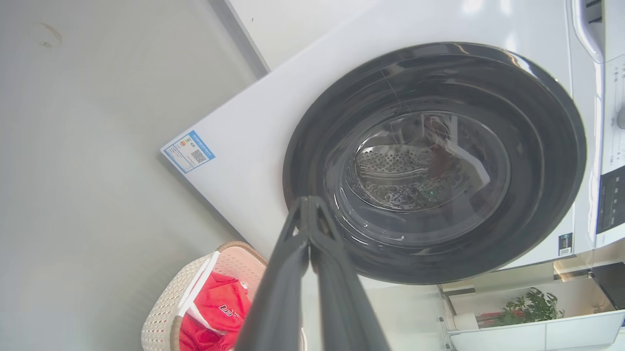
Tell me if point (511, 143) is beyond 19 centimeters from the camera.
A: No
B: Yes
B: Yes

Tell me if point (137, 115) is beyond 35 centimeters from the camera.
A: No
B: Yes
B: Yes

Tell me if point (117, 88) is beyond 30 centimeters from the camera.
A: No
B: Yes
B: Yes

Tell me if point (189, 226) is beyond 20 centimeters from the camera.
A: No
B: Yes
B: Yes

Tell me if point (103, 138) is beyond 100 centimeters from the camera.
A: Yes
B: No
B: No

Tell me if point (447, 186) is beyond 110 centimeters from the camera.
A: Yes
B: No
B: No

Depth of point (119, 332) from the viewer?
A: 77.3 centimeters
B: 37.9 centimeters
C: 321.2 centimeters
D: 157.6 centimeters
B: 37.9 centimeters

